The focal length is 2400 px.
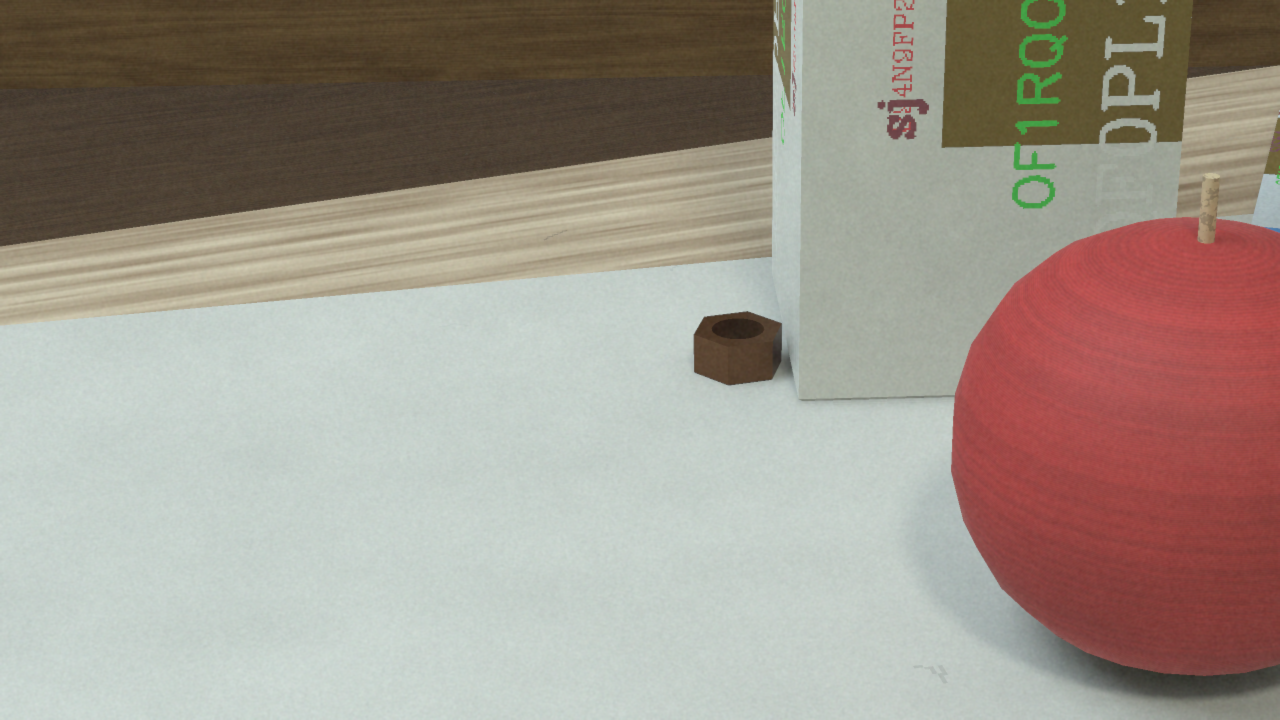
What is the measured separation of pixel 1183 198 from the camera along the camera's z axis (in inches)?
22.39

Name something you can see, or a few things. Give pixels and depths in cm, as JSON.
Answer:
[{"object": "nut", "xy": [737, 348], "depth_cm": 47.1}]

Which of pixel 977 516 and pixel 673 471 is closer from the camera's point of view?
pixel 977 516

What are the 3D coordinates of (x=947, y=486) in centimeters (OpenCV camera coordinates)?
(5.5, 2.3, 43.3)

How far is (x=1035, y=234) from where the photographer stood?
453mm

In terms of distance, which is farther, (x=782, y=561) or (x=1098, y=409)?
(x=782, y=561)

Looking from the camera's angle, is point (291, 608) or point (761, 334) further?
point (761, 334)

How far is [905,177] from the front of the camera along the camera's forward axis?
17.63 inches

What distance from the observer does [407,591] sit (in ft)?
1.316

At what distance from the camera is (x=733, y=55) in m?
3.201

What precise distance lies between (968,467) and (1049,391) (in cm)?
2.2

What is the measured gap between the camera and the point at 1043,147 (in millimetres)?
446

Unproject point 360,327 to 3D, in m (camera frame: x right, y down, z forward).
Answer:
(-0.059, -0.007, 0.504)

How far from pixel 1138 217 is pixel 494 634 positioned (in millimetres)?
152

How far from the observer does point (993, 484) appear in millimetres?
355

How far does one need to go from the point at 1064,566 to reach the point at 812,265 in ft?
0.393

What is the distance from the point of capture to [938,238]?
1.486 feet
